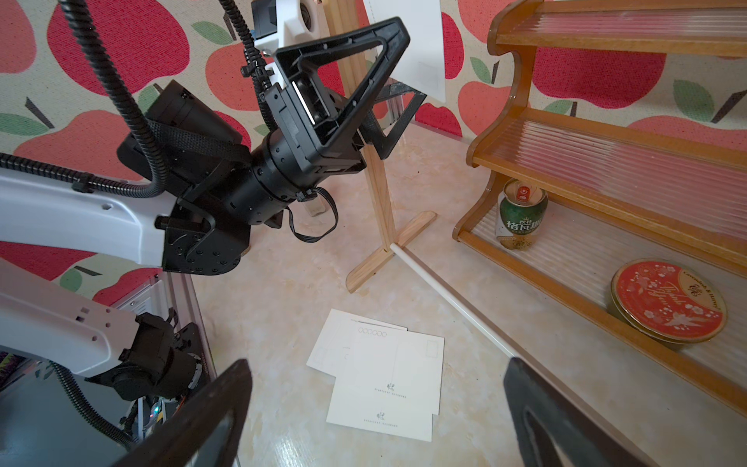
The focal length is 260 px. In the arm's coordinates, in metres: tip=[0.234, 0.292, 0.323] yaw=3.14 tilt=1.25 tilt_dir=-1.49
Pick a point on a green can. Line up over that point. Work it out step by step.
Green can: at (522, 203)
Spot straight below the gripper: (436, 462)
Error right in the image ≈ 0.166 m
Error up in the image ≈ 0.248 m
Image right, in the arm's axes = (cos(yaw), sin(yaw)) = (cos(3.14), sin(3.14)) = (-1.000, 0.002)
Image up, in the arm's axes = (-sin(yaw), cos(yaw)) = (-0.002, -1.000)
Move = error right · image right + error up · image up = 0.166 · (-1.000, 0.002) + 0.248 · (-0.002, -1.000) = (-0.166, -0.248) m
Target = tip + move = (0.234, 0.292) + (-0.166, -0.248) = (0.068, 0.044) m
Distance to move = √((-0.166)² + (-0.248)²) = 0.298 m
Lined up to begin with (within 0.02 m)? 0.298 ≥ 0.02, so no
